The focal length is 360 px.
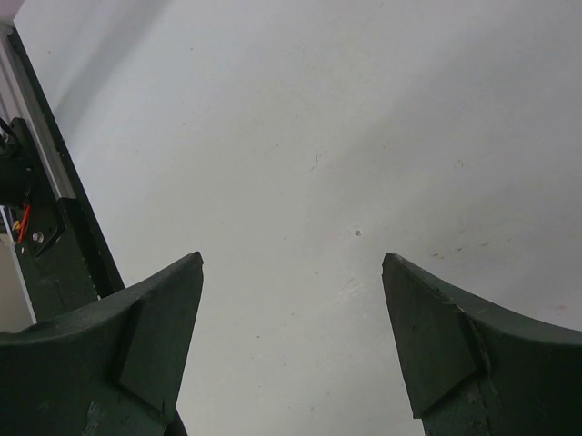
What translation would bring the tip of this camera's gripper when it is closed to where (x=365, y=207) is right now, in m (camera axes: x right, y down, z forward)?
(0.055, -0.027, 0.124)

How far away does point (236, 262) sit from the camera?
0.32m

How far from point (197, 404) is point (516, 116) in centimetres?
35.5

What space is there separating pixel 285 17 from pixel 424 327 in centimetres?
30.5

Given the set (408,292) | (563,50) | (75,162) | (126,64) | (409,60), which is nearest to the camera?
(408,292)

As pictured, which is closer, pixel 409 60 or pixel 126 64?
pixel 409 60

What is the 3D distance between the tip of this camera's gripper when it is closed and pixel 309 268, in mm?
144

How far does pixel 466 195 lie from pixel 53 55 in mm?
549

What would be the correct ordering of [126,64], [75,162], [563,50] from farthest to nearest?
[75,162]
[126,64]
[563,50]

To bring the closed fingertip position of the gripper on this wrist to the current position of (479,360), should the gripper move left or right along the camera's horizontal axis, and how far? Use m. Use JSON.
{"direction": "right", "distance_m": 0.039}

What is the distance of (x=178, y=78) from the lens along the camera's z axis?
371 mm

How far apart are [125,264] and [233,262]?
0.15 meters

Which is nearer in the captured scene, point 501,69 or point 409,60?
point 501,69

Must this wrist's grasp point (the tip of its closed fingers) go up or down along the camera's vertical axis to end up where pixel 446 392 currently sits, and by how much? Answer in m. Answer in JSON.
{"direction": "down", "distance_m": 0.026}

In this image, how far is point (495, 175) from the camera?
0.23 meters

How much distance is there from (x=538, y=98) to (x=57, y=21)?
1.901ft

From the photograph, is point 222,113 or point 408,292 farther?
point 222,113

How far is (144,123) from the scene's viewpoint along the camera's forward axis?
1.283ft

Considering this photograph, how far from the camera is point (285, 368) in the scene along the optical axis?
0.966 ft

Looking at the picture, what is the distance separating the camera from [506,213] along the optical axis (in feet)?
0.75

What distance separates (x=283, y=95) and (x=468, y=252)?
0.648ft

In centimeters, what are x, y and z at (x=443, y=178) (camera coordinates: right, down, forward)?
(10.4, -2.9, 24.9)

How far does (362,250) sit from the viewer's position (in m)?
0.27

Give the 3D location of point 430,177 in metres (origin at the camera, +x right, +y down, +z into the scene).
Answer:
(0.096, -0.030, 0.253)

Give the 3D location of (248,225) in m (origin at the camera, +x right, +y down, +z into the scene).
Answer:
(-0.042, 0.005, 0.320)

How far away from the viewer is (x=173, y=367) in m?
0.11

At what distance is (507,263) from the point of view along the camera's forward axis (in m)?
0.23
